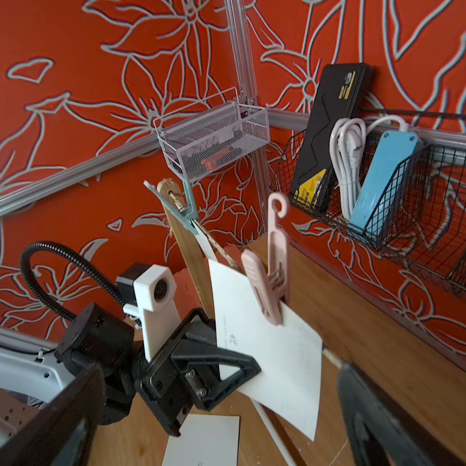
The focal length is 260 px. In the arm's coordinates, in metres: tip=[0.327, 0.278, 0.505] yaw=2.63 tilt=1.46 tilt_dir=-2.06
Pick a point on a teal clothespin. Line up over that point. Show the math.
Teal clothespin: at (187, 214)
Where the gripper would land: below the image
Gap right in the image ≈ -0.048 m
Gap up in the image ≈ 0.186 m
Image right, in the arm's axes = (cos(yaw), sin(yaw)) = (cos(2.63), sin(2.63)) = (-0.872, 0.490)
Image up, in the arm's axes = (-sin(yaw), cos(yaw)) = (-0.490, -0.872)
Move = gap right * image right + gap up * image up = -0.048 * (-0.872, 0.490) + 0.186 * (-0.490, -0.872) = (-0.049, -0.186) m
Target = tip + move = (0.327, 0.278) + (-0.049, -0.186) = (0.278, 0.092) m
Length of the move = sqrt((-0.049)^2 + (-0.186)^2) = 0.192 m
Lined up to begin with (within 0.02 m)? 0.192 >= 0.02, so no
